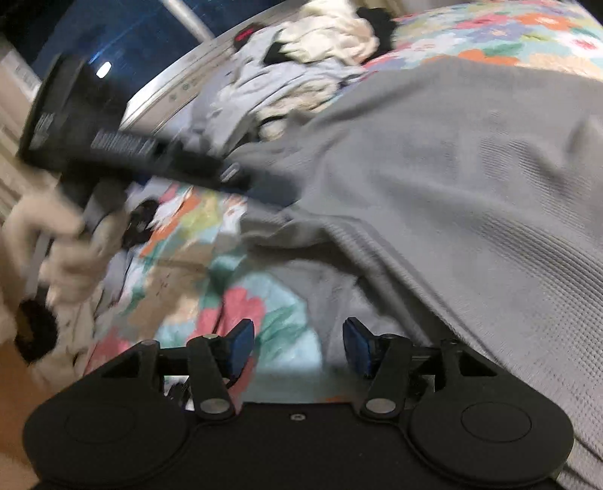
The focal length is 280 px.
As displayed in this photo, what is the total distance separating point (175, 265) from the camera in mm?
363

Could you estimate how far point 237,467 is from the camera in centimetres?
4.0

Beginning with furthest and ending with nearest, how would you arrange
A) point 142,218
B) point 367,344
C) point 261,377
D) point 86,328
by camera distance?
point 142,218, point 86,328, point 261,377, point 367,344

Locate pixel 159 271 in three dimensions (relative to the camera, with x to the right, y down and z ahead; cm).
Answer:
(-20.4, 1.7, 38.2)

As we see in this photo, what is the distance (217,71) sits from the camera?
3.044 feet

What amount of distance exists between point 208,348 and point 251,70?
55.1 centimetres

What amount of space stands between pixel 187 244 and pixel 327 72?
0.38 metres

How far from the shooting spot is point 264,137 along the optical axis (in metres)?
0.45

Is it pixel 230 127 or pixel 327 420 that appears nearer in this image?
pixel 327 420

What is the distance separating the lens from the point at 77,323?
36.6 centimetres

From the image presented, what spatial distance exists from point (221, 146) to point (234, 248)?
0.938ft

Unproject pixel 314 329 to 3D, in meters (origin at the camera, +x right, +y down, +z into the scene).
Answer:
(0.011, 0.042, 0.167)

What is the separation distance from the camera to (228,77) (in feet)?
2.31

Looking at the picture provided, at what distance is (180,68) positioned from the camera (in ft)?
2.87

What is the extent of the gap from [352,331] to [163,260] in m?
0.37

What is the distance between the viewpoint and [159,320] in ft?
0.99

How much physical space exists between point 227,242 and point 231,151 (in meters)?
0.27

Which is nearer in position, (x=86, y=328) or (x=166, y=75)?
(x=86, y=328)

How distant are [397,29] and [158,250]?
0.89m

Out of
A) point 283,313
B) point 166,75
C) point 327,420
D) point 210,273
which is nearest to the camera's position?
point 327,420

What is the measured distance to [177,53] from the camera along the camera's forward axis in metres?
0.90

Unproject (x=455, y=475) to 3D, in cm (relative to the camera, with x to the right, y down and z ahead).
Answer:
(2.9, 3.9, 3.3)

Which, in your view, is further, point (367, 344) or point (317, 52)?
point (317, 52)
